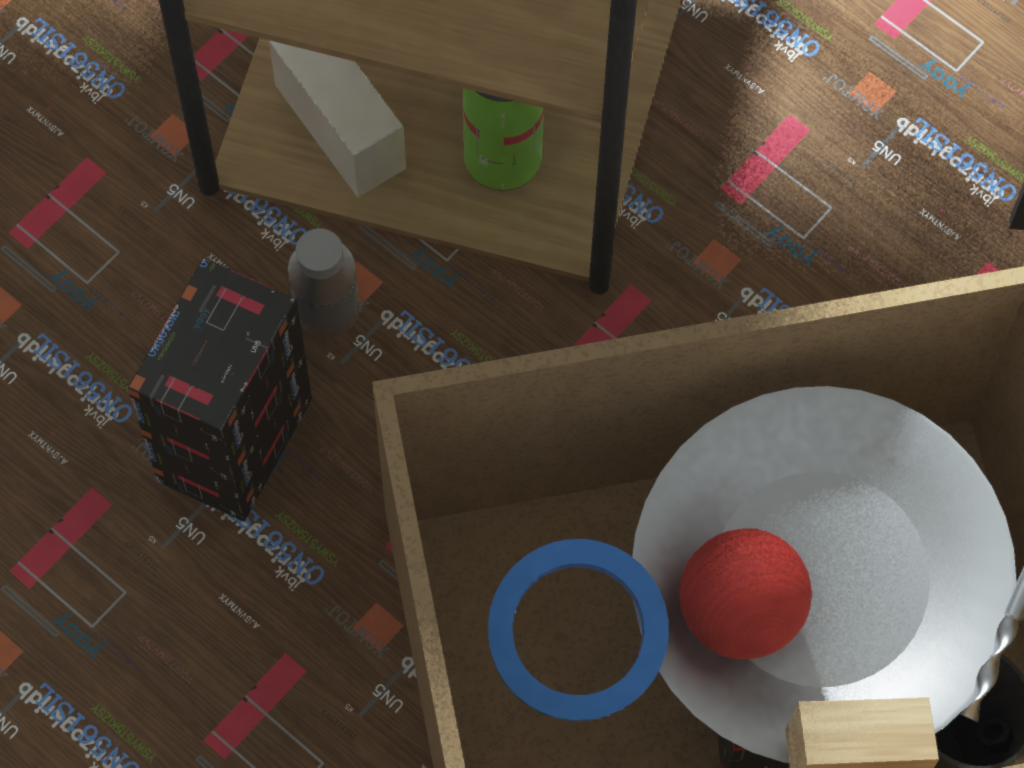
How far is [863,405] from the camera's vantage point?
64.60 inches

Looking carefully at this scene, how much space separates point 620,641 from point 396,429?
10.35 inches

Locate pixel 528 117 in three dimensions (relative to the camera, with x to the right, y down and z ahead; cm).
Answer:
(1.1, -17.3, 178.9)

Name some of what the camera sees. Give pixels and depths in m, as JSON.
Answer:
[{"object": "box", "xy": [222, 389], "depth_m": 1.654}]

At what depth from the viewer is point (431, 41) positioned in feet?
5.46

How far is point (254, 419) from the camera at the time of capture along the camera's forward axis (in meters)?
1.70

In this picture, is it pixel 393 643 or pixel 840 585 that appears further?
pixel 393 643

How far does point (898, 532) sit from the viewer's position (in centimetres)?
164.3

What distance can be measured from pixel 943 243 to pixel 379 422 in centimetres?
48.0

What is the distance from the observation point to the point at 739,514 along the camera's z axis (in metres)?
1.65

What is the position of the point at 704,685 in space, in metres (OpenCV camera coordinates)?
(0.112, 0.176, 1.615)

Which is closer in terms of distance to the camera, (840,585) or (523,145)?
(840,585)

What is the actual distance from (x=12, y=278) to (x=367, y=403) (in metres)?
0.26

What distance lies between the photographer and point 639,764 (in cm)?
172.8

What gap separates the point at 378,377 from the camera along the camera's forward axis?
1.83m

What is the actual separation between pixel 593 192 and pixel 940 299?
0.34 metres

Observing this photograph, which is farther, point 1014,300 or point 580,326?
point 580,326

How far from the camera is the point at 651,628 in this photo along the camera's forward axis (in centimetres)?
159.0
